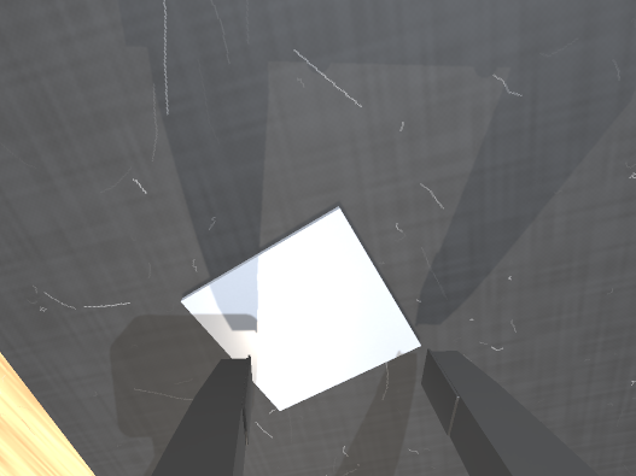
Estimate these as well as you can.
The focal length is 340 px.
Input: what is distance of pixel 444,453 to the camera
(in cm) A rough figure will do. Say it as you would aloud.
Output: Fourteen centimetres.
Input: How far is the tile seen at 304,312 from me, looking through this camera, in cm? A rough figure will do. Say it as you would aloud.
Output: Eleven centimetres.
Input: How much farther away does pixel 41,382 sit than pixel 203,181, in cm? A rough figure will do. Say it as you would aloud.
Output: Two centimetres.
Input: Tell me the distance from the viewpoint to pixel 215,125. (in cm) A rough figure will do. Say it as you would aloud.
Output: Nine centimetres.
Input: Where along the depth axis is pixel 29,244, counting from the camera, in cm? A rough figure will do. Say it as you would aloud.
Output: Ten centimetres.
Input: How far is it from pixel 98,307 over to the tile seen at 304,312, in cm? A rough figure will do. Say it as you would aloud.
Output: Seven centimetres.
